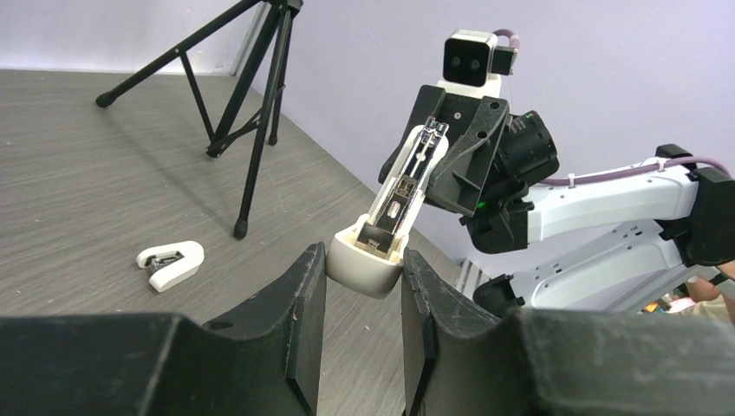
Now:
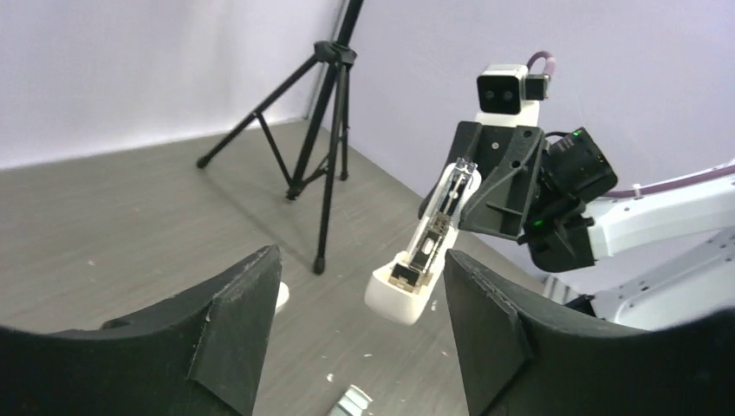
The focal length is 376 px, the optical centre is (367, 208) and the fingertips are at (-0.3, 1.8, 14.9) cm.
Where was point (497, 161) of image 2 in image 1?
[461, 130]
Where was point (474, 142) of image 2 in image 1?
[437, 108]
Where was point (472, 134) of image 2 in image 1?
[436, 100]
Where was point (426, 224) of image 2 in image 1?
[392, 186]
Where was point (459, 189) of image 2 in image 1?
[428, 152]
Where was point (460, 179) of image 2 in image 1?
[429, 142]
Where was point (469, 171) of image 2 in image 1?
[438, 134]
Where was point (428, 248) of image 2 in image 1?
[394, 211]
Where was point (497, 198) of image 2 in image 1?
[460, 169]
